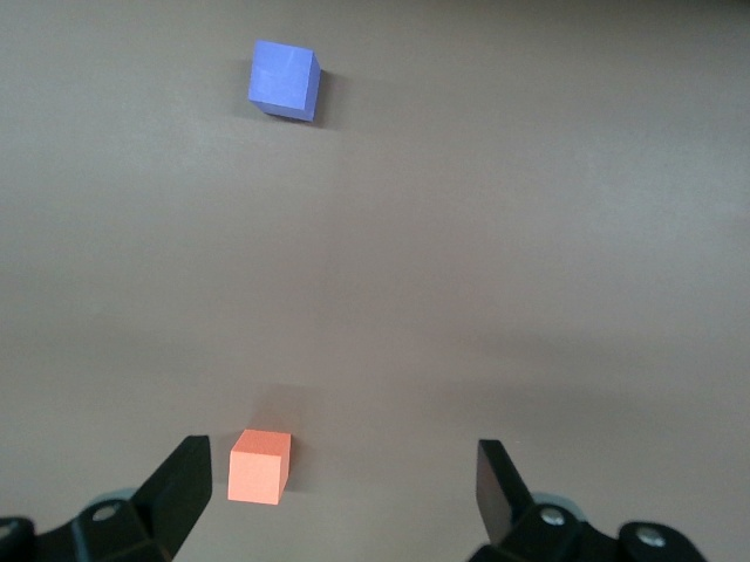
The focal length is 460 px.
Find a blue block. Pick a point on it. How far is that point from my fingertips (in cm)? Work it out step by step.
Where the fingertips would meet: at (348, 447), depth ~ 16.4 cm
Blue block: at (285, 75), depth ~ 46.1 cm
Ahead = object depth - fingertip depth = 46.1 - 16.4 = 29.7 cm
Right of the fingertips ~ -8.4 cm
Down from the fingertips ~ -27.2 cm
Distance = sqrt(ahead**2 + right**2 + down**2) = sqrt(29.7**2 + (-8.4)**2 + (-27.2)**2) = 41.1 cm
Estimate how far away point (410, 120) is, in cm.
52.6
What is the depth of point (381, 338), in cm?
56.5
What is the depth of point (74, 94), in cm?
52.1
